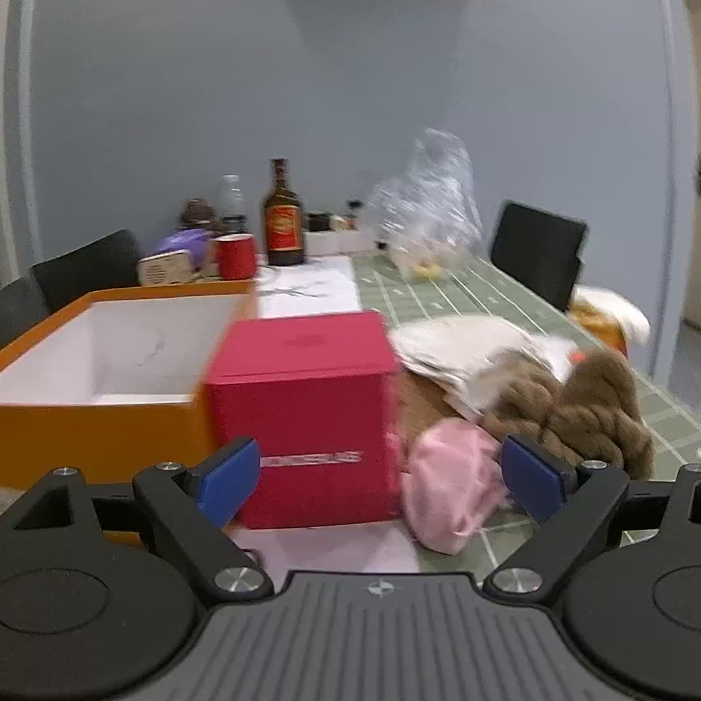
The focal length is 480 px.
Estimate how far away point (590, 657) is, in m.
0.043
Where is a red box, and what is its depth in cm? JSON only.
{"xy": [308, 413], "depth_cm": 28.0}
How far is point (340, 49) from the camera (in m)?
1.095
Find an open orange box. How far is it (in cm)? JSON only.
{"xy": [79, 387], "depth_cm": 44.7}
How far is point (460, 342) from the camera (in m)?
0.426
